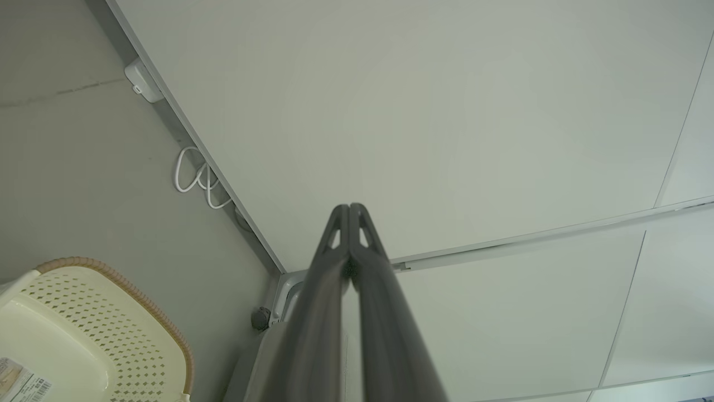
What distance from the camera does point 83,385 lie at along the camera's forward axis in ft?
1.26

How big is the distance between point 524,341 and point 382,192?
1.01 meters

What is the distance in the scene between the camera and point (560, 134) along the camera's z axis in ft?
2.15

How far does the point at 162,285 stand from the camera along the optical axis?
1.895 feet

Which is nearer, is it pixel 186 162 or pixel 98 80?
pixel 98 80

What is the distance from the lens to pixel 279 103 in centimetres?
63.2

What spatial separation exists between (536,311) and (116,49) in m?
1.55

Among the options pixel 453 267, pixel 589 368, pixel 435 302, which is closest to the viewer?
pixel 453 267

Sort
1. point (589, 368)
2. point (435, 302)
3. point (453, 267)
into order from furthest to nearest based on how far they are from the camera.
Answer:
point (589, 368) > point (435, 302) > point (453, 267)

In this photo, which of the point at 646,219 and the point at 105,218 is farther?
the point at 646,219

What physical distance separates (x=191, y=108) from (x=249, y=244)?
47.5 centimetres

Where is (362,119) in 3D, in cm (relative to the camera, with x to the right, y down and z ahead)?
(1.4, -17.5, 65.0)

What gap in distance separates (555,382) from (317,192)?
1675 millimetres

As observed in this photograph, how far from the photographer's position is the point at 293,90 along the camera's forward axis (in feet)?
2.02

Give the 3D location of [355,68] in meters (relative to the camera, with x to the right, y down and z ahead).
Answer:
(-0.003, -0.269, 0.588)

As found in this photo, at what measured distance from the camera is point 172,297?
0.60 m

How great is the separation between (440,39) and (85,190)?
74.0 cm

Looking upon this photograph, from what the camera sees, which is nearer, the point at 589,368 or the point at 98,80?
the point at 98,80

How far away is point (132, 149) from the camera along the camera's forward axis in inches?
22.86

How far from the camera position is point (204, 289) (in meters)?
0.69

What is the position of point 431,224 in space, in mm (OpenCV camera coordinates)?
(227, 99, 829)

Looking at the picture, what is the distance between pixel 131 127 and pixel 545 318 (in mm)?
1501

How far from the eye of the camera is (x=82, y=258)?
31.5 centimetres
